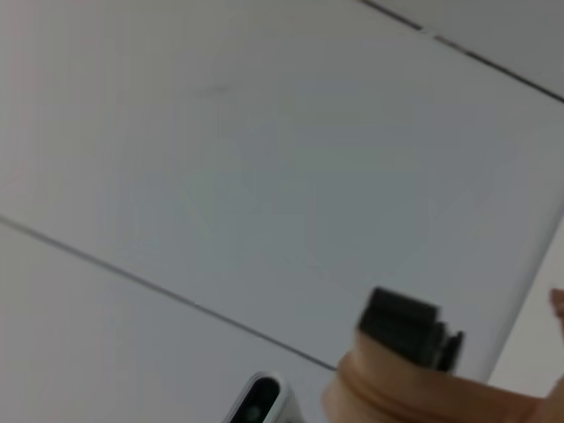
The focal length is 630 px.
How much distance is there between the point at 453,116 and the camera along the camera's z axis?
75.4 centimetres

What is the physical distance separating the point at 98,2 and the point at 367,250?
421 millimetres

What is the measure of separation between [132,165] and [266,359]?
0.890 ft

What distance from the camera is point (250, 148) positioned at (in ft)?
2.421

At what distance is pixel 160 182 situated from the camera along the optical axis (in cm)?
73.0

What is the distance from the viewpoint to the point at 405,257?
0.741 metres

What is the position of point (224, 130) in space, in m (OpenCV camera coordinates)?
(-0.066, -0.094, 0.737)

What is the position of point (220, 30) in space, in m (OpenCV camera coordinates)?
(-0.071, -0.211, 0.743)

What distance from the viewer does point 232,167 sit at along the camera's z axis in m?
0.736

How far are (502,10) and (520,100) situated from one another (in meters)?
0.130

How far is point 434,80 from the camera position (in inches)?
29.75

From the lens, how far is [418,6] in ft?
2.399

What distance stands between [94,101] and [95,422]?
0.363m

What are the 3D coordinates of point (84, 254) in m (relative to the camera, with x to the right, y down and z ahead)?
(-0.223, 0.048, 0.724)

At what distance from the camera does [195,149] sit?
28.91 inches

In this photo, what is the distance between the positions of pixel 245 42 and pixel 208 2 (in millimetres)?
62

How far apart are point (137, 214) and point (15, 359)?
0.680 ft

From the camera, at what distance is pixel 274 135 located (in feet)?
2.429
